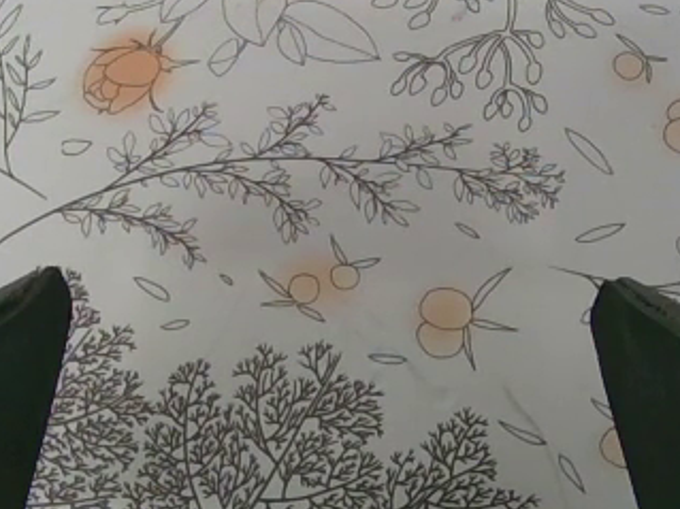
| depth at pixel 346,452 | 17.4 cm |
| pixel 557,18 distance to camera | 19.2 cm |
| pixel 227,90 z distance from camera | 19.3 cm |
| distance from camera to pixel 655,13 | 19.1 cm |
| pixel 610,124 camera depth | 18.5 cm |
